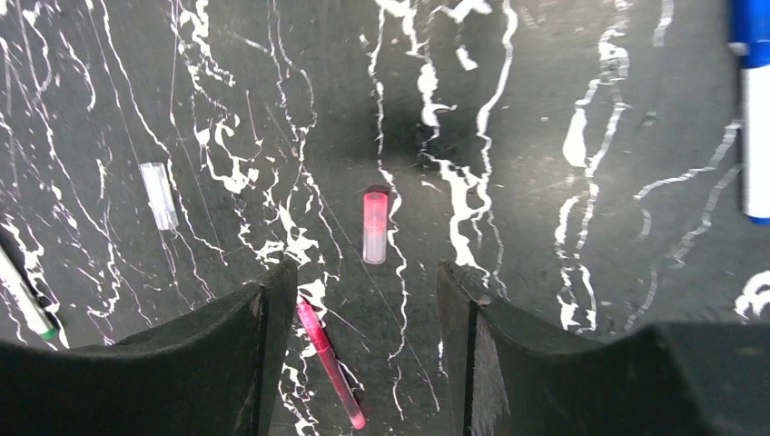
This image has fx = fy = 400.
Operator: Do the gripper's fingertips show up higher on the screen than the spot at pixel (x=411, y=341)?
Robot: Yes
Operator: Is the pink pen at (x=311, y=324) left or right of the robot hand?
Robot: Left
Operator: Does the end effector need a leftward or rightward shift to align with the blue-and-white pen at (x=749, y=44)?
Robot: Right
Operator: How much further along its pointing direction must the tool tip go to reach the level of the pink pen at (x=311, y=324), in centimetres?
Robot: ~3.1 centimeters
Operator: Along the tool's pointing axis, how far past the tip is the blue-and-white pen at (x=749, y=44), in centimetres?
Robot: ~6.5 centimeters
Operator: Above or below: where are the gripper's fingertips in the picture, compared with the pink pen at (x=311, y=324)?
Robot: Above
